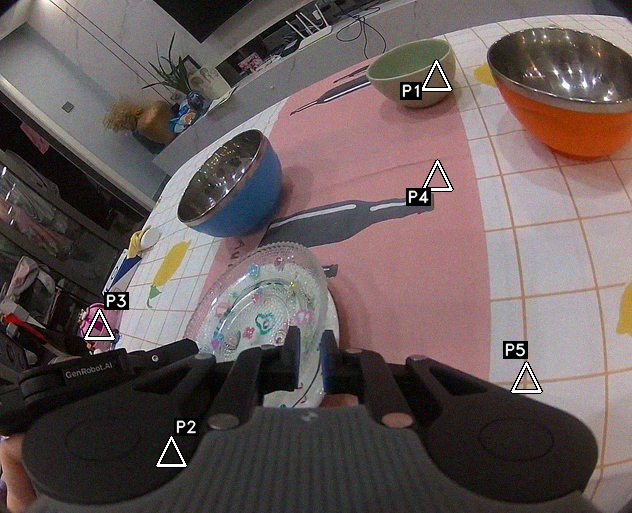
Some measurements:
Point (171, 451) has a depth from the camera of 0.04 m.
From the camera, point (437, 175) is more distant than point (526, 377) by 0.10 m.
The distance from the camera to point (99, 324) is 0.43 m.
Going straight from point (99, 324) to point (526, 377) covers 0.59 m.
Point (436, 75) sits 0.21 m from the camera.
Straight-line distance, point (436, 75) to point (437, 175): 0.10 m.
